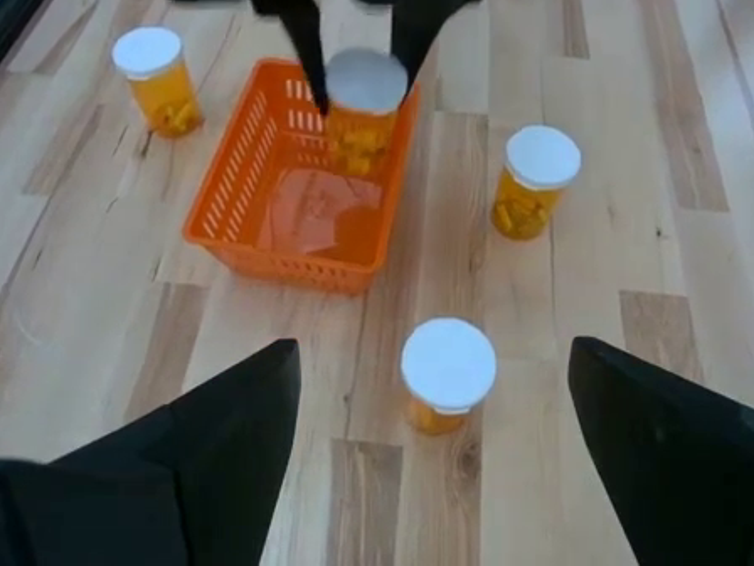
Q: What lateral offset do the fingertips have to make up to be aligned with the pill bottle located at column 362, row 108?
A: It comes to 2.6 cm left.
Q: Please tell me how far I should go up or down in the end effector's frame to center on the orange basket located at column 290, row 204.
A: The gripper should go 3.3 cm down.
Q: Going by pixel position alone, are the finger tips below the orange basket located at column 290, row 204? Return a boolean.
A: True.
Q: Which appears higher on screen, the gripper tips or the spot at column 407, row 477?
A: In the 2D image, the gripper tips appear higher than the spot at column 407, row 477.
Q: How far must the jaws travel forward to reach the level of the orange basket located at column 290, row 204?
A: It's 27.7 cm.
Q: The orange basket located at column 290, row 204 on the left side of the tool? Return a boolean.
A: True
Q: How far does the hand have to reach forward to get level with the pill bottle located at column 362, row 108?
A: I'd say 20.9 cm.
